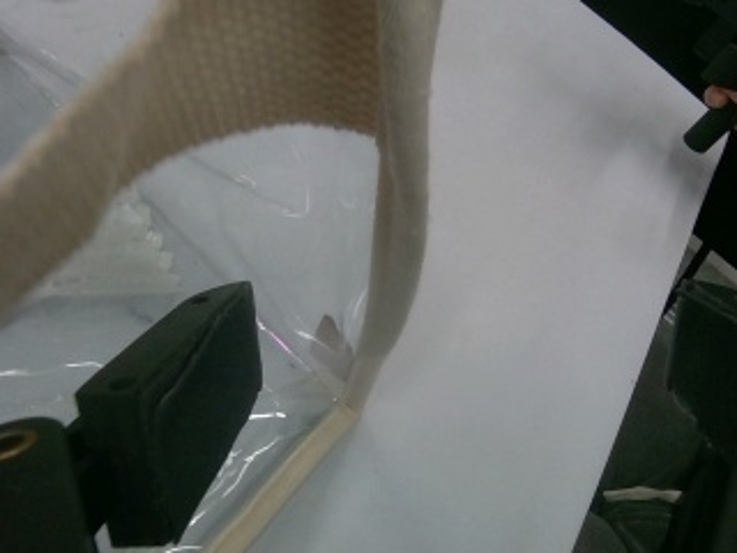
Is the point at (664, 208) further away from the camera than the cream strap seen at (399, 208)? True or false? True.
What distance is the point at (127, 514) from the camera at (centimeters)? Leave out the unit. 6.7
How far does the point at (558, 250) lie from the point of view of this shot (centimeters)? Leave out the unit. 31.6
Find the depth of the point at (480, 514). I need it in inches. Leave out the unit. 8.3
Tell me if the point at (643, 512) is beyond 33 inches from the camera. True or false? False.
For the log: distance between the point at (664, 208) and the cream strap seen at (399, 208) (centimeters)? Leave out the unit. 38.6
